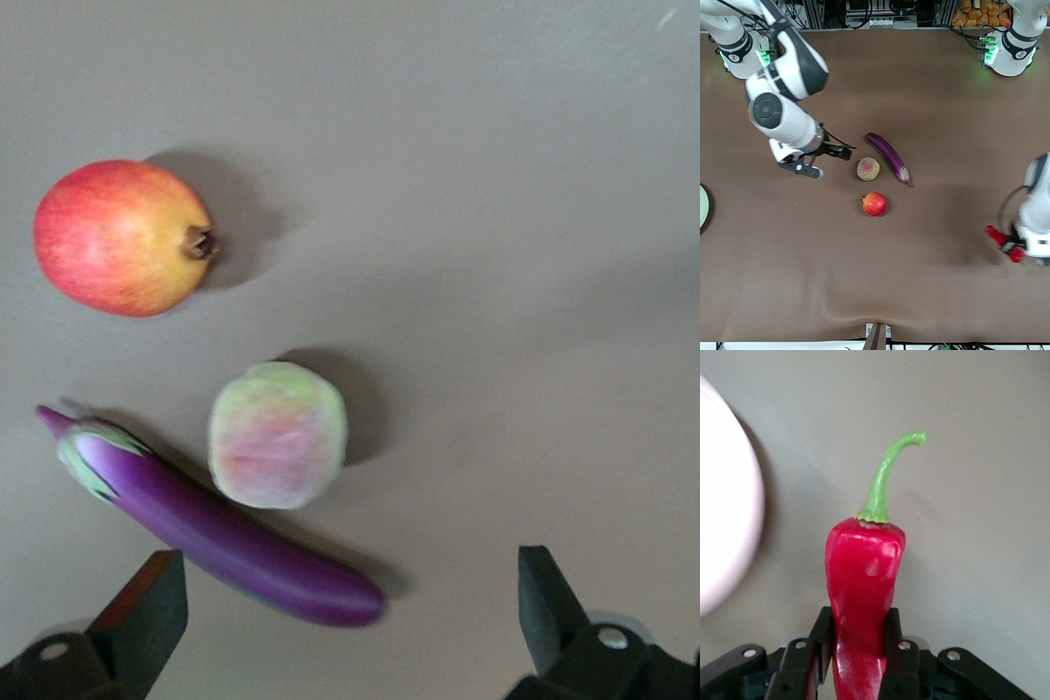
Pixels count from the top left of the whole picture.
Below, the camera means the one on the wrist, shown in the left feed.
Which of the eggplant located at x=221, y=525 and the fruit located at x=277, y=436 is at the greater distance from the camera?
the eggplant
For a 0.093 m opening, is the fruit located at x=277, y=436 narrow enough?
yes
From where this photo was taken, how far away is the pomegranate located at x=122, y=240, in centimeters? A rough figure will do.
roughly 25 cm
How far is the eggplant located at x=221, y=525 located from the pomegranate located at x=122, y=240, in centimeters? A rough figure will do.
roughly 18 cm
